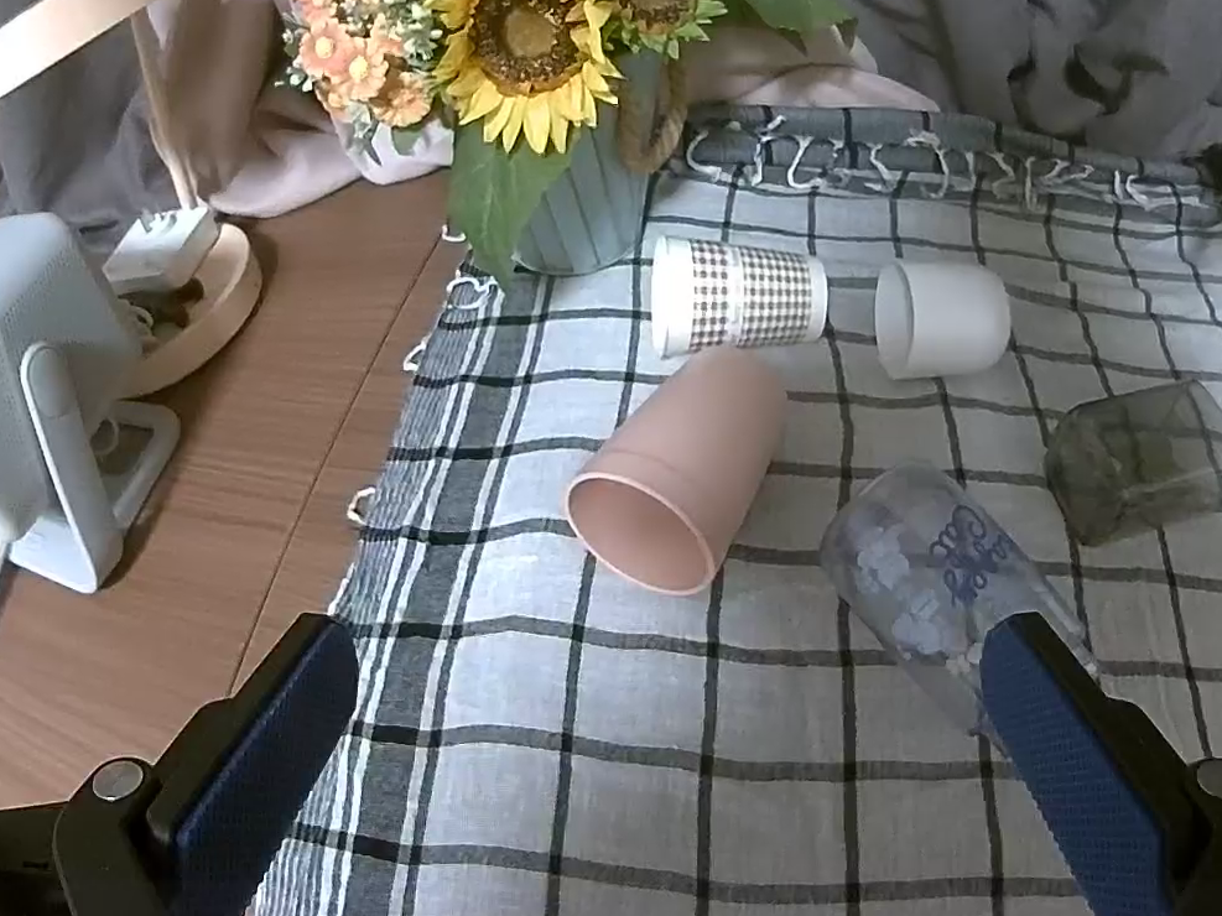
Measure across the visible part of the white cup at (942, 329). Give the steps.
Actual size ≈ 6.4 cm
Edges: (942, 261), (942, 378)
Apparent size = 378 − 261 = 117 px
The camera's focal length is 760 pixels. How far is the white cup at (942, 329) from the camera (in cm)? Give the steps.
Depth = focal length × actual size / apparent size = 760 × 6.4 / 117 = 41.6 cm
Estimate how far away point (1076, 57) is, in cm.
47.4
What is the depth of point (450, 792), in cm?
28.1
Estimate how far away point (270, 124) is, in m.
0.61
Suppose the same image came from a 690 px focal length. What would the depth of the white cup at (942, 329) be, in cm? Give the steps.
Depth = focal length × actual size / apparent size = 690 × 6.4 / 117 = 37.7 cm
